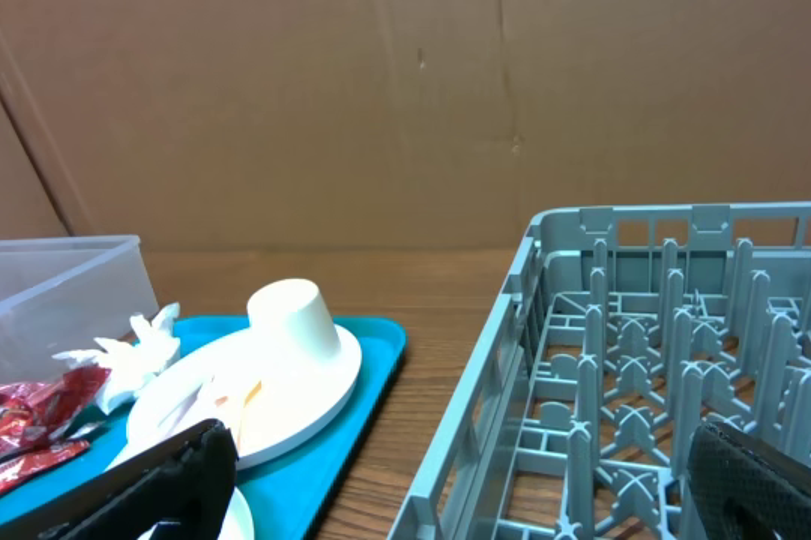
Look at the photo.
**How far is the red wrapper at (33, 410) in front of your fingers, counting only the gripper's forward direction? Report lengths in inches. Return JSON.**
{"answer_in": 8.7}

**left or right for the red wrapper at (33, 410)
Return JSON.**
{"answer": "left"}

